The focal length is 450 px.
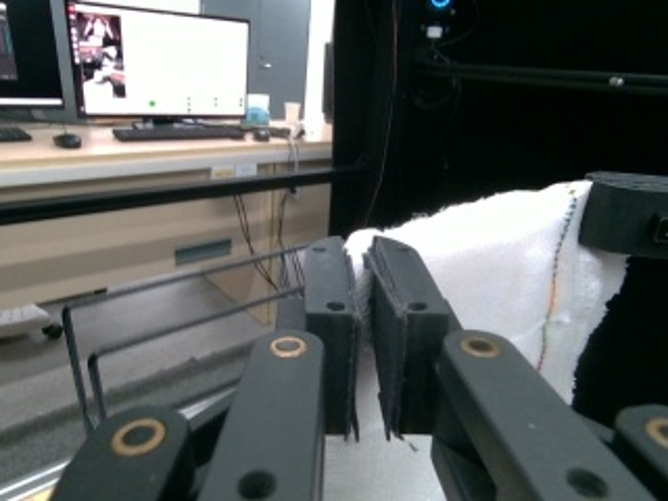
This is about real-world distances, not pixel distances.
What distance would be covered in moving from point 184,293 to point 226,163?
0.797 metres

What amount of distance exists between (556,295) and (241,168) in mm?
1422

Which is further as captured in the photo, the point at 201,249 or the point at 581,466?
the point at 201,249

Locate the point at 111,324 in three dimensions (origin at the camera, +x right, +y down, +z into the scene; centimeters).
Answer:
(-87.7, 29.2, 173.8)

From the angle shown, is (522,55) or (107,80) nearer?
(522,55)

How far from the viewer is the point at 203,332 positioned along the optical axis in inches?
69.06

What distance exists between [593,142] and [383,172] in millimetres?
576

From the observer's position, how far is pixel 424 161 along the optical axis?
150.2cm

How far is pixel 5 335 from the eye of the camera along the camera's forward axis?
1519 millimetres

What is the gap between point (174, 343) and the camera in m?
1.670

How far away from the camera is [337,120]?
137.7cm

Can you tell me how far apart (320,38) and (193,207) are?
3714 mm

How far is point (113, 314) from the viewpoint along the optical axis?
71.22 inches

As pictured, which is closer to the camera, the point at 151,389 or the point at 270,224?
the point at 151,389

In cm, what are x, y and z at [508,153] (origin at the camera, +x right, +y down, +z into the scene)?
(49.0, -27.5, 130.3)

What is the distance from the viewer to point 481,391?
5.2cm

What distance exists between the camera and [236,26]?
5.359 ft
